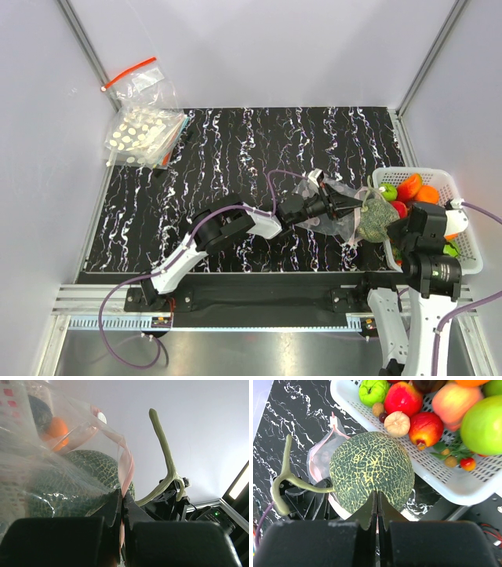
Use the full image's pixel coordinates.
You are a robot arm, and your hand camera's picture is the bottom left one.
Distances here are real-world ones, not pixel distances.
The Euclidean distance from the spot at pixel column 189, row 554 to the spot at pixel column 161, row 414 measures 19.7in.
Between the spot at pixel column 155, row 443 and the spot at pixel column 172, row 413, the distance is 4.3in.
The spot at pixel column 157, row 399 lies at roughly 17.6in from the camera.
